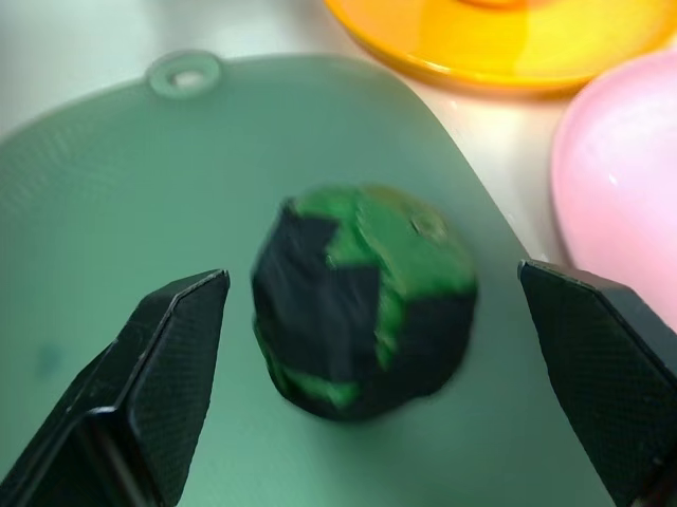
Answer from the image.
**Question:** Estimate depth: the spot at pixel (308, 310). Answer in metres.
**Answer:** 0.099 metres.

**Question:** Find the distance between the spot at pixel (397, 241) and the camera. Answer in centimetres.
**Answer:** 10.0 centimetres.

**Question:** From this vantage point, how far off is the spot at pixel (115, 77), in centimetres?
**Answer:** 22.4 centimetres.

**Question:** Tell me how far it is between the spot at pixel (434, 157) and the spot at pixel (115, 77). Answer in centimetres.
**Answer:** 17.5 centimetres.

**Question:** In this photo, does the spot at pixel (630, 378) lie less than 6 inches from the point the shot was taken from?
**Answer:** Yes.

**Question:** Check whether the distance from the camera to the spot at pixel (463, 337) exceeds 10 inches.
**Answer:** No.

